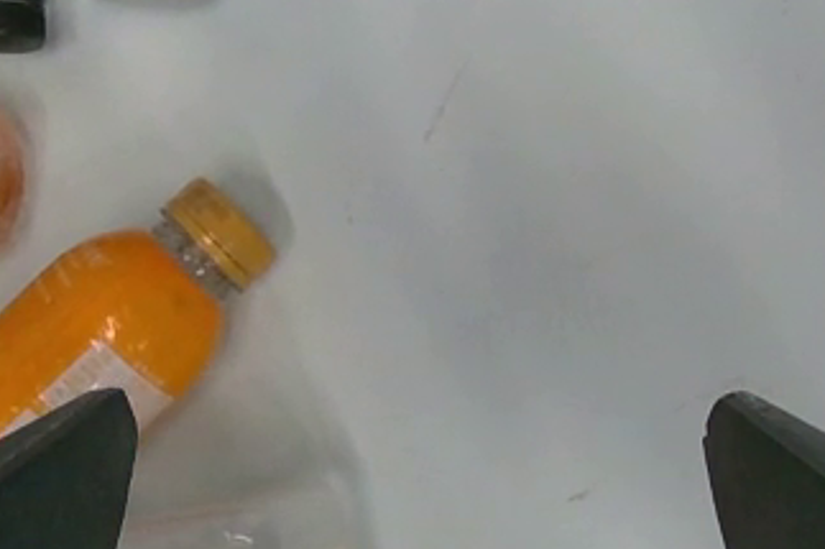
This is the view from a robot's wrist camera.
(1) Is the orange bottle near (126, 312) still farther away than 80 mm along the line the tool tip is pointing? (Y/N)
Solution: Y.
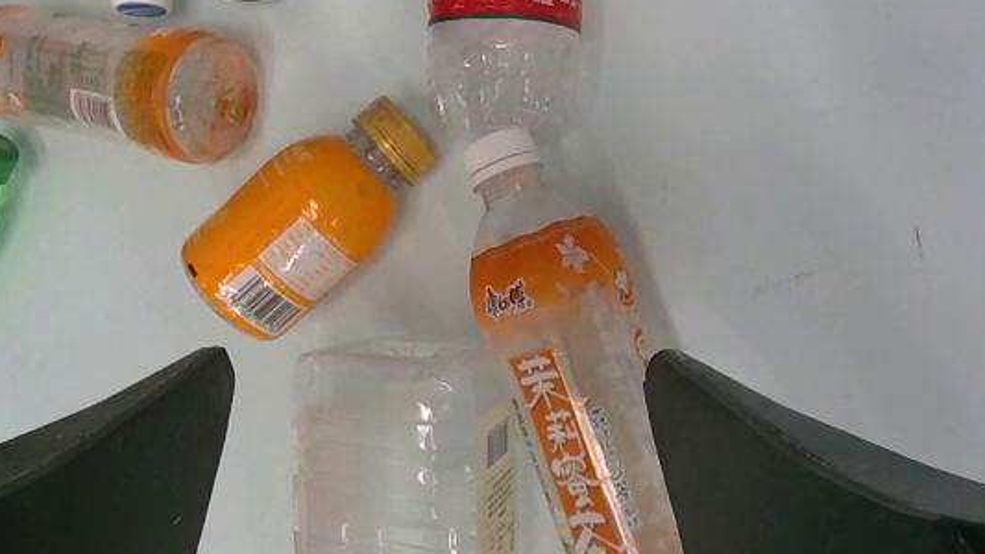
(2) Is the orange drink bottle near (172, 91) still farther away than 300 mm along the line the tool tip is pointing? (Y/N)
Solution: N.
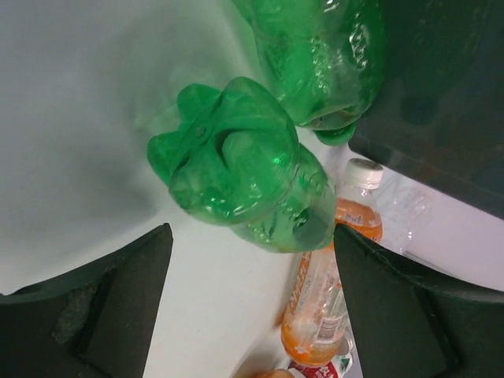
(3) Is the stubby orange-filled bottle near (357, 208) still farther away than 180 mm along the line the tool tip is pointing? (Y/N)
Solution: N.
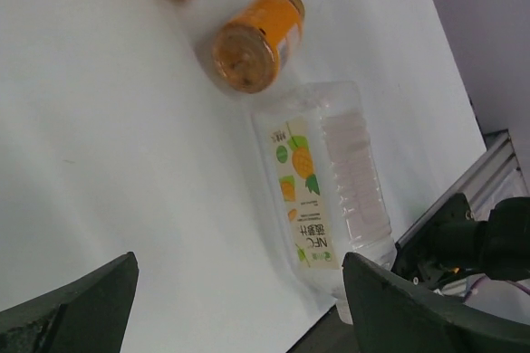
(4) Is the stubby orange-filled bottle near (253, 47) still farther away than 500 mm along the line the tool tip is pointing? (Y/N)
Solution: N.
